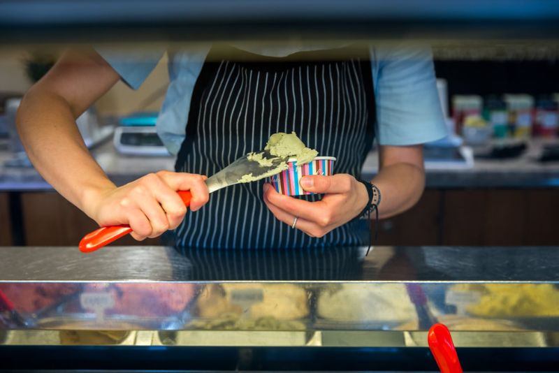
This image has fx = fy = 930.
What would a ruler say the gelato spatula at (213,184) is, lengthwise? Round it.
In the real world, the longest dimension of the gelato spatula at (213,184) is about 0.26 metres.
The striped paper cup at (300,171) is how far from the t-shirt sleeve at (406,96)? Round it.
distance from the t-shirt sleeve at (406,96) to the striped paper cup at (300,171) is roughly 0.33 metres
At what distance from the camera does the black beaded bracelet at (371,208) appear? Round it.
Along the camera's viewing axis, the black beaded bracelet at (371,208) is 1.24 metres out.
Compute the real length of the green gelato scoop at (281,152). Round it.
The longest side of the green gelato scoop at (281,152) is approximately 0.08 metres.
